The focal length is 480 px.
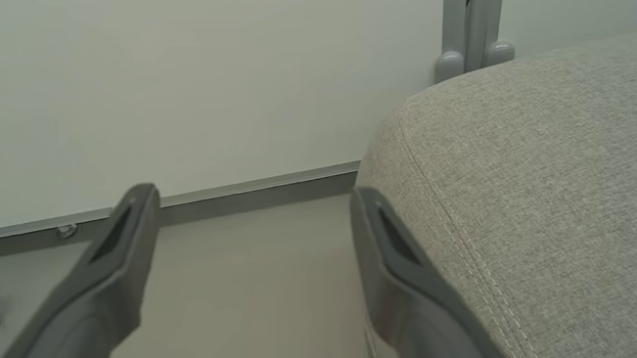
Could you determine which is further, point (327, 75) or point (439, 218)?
point (327, 75)

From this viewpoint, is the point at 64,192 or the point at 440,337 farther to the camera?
the point at 64,192

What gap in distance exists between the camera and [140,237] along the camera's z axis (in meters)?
0.090

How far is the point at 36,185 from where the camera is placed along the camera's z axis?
70.9 cm

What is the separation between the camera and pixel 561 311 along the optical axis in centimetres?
25.1

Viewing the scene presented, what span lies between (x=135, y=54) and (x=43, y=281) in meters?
0.426

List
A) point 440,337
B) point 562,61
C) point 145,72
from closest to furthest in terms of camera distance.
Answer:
point 440,337 < point 562,61 < point 145,72

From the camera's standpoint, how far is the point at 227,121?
2.324ft

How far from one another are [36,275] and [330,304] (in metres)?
0.504

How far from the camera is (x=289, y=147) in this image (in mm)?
755

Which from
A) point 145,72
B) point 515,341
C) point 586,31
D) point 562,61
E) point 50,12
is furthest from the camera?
point 586,31

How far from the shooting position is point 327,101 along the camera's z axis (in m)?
0.718

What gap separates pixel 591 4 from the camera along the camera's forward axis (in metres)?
0.702

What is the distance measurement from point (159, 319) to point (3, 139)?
357 mm

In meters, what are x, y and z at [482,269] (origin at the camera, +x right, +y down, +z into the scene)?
(0.090, 0.050, 0.288)

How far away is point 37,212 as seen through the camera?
74.0cm

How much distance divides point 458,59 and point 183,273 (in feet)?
1.693

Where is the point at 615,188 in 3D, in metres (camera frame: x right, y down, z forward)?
(0.161, 0.005, 0.289)

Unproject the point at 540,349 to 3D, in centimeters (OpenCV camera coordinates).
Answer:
(10.2, 8.0, 24.5)

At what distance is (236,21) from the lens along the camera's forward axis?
2.037 ft

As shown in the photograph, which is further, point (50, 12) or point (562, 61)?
point (50, 12)

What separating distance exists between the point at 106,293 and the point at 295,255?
68.1 cm

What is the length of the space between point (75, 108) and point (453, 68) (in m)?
0.543
